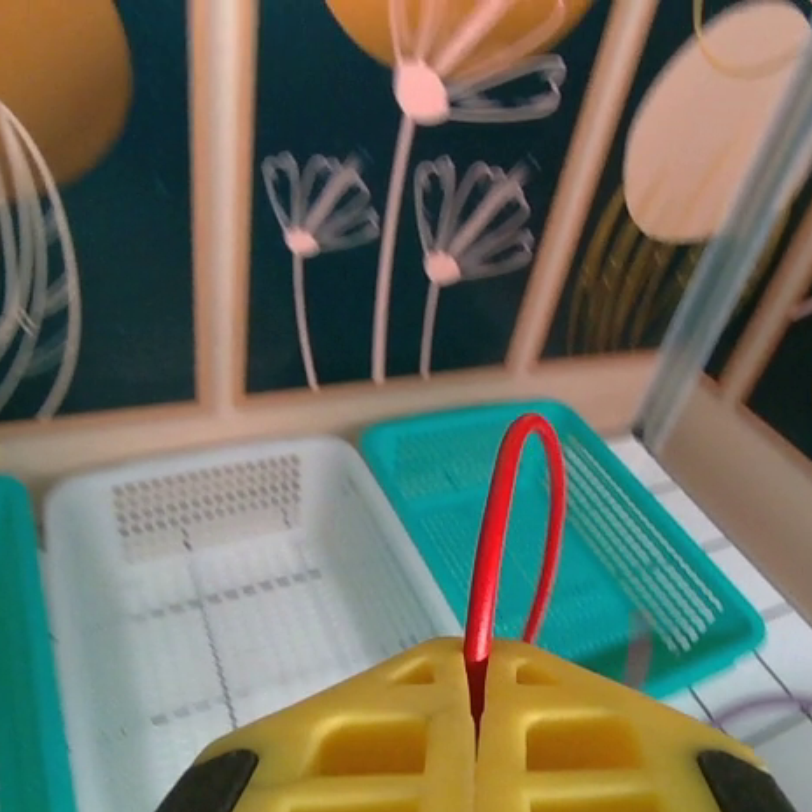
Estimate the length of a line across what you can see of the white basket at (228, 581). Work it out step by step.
Physical span ≈ 28.4 cm
Opposite edges: (60, 682), (378, 488)
Apparent span = √((378 - 60)² + (682 - 488)²) = 373 px
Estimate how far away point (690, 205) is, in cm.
78.9
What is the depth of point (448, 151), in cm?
61.3
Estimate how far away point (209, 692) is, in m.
0.55
